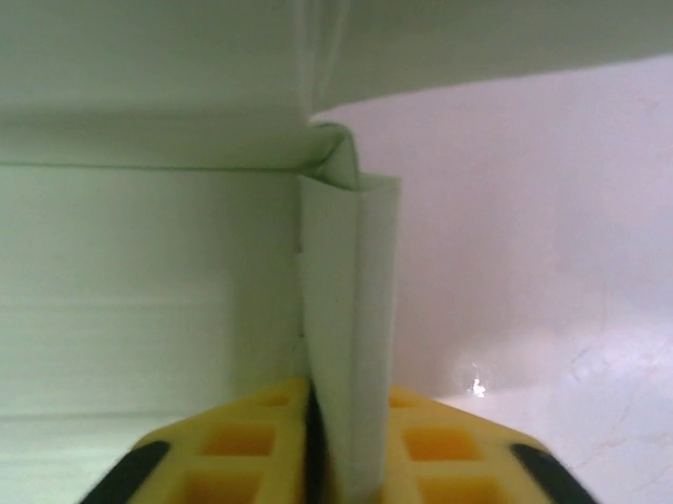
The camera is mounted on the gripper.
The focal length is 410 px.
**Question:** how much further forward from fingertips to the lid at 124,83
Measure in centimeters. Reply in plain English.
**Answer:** Counting only the direction the gripper points, the lid at 124,83 is ahead of the jaw tips by 0.9 cm.

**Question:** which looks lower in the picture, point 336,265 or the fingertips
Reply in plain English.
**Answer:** In the picture, the fingertips appear lower than point 336,265.

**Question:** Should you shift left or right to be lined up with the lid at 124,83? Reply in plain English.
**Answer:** In the photo, the lid at 124,83 is found to the left of the gripper.

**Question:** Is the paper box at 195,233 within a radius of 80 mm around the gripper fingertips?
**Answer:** yes

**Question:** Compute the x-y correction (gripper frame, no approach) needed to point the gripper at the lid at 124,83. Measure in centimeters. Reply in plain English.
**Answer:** In the end effector's frame, pointing the fingers straight at the lid at 124,83 calls for a shift of 3.9 cm to the left and 6.6 cm up.

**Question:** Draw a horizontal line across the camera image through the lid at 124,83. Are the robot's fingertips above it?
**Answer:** No.

